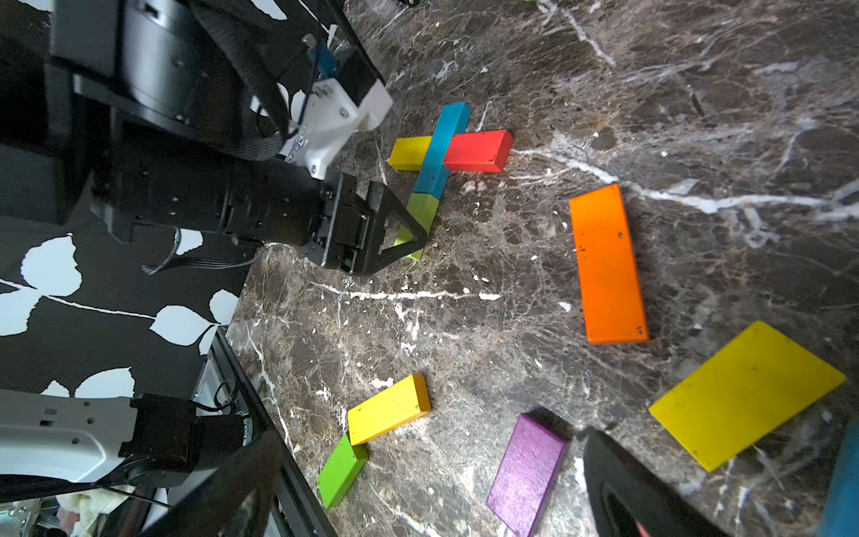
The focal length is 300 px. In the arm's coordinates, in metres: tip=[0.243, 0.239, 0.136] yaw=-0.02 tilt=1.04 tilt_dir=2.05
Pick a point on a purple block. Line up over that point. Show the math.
Purple block: at (527, 471)
Spot straight below the gripper: (551, 432)
Offset right in the image ≈ -0.018 m
Offset up in the image ≈ -0.020 m
Image right, in the arm's axes = (cos(yaw), sin(yaw)) = (cos(-0.02), sin(-0.02)) = (1.000, -0.020)
Image up, in the arm's axes = (-sin(yaw), cos(yaw)) = (0.020, 1.000)
Move = offset right × image right + offset up × image up = -0.018 × (1.000, -0.020) + (-0.020) × (0.020, 1.000) = (-0.018, -0.020) m
Goal = tip + move = (0.243, 0.239) + (-0.018, -0.020) = (0.225, 0.219) m
Distance to move = √((-0.018)² + (-0.020)²) = 0.027 m
Lined up to begin with (within 0.02 m)? 0.027 ≥ 0.02, so no
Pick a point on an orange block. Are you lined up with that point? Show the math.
Orange block: at (607, 265)
Spot straight below the gripper: (551, 432)
Offset right in the image ≈ 0.046 m
Offset up in the image ≈ 0.084 m
Image right, in the arm's axes = (cos(yaw), sin(yaw)) = (cos(-0.02), sin(-0.02)) = (1.000, -0.020)
Image up, in the arm's axes = (-sin(yaw), cos(yaw)) = (0.020, 1.000)
Move = offset right × image right + offset up × image up = 0.046 × (1.000, -0.020) + 0.084 × (0.020, 1.000) = (0.048, 0.083) m
Goal = tip + move = (0.243, 0.239) + (0.048, 0.083) = (0.291, 0.322) m
Distance to move = √(0.048² + 0.083²) = 0.096 m
Lined up (within 0.02 m)? 0.096 ≥ 0.02, so no
